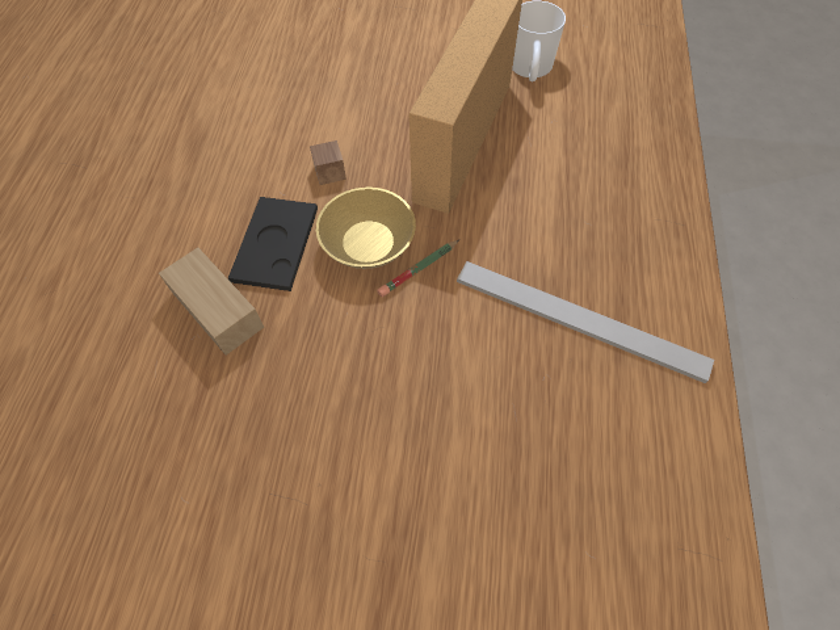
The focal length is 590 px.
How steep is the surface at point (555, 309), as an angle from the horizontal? 1°
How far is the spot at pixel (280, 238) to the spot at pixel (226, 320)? 141 mm
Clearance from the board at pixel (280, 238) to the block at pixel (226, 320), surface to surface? 5 mm
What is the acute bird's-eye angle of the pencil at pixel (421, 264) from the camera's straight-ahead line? 52°
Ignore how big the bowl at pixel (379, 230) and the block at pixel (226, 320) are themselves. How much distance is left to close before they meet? 100 mm
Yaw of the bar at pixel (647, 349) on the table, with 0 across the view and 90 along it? 26°
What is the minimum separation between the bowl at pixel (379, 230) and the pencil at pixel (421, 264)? 18 mm
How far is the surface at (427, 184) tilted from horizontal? 90°
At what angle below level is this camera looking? 60°
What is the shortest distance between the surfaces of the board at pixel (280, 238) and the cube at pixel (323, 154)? 37 mm
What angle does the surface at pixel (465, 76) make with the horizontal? 0°
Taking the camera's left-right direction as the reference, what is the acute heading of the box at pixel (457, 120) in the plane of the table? 68°
